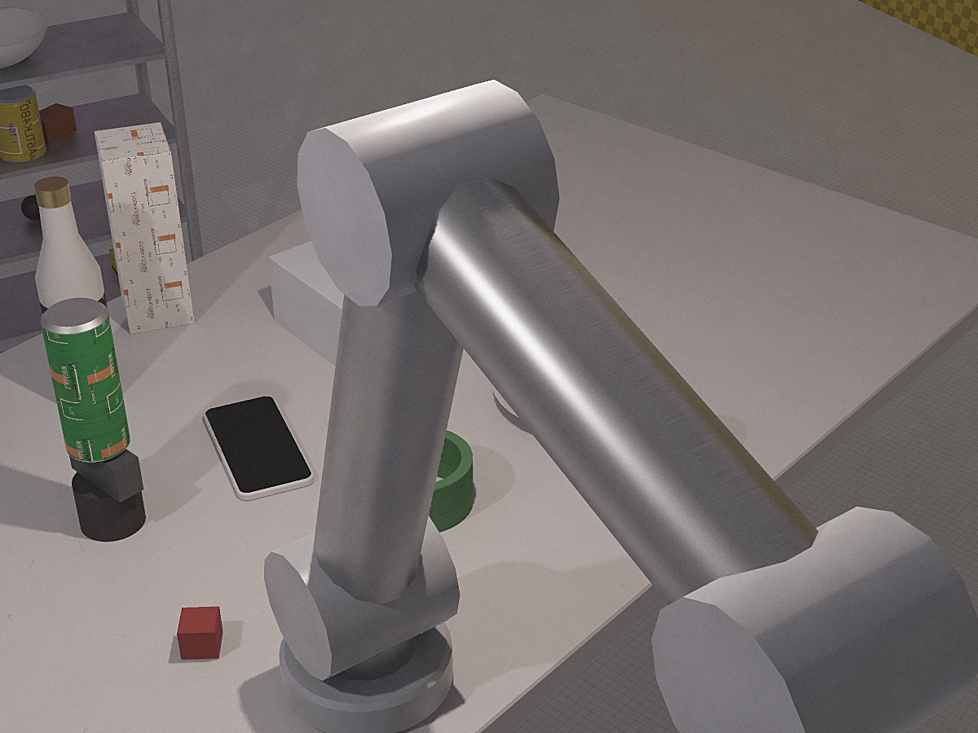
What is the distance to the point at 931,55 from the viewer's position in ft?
13.153

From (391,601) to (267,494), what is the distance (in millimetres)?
314

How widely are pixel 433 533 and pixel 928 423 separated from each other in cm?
171.4

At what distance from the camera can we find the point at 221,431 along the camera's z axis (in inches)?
56.24

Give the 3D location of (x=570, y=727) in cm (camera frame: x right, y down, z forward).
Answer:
(10.9, 48.6, 204.0)

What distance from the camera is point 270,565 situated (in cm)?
110.5

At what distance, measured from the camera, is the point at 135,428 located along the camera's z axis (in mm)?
1447

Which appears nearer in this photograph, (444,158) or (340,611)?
(444,158)

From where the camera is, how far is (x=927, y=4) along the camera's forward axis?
13.508 feet

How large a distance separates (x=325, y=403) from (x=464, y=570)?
0.933 ft

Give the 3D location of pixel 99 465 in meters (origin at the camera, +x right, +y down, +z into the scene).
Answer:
(-0.328, 0.083, 1.276)

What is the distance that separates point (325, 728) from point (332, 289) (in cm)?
52.4

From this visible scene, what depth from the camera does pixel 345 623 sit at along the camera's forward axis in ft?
3.469

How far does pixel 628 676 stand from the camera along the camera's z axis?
211.8cm

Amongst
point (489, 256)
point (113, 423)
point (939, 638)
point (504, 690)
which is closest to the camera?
point (939, 638)

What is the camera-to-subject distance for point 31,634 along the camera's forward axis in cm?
121.3
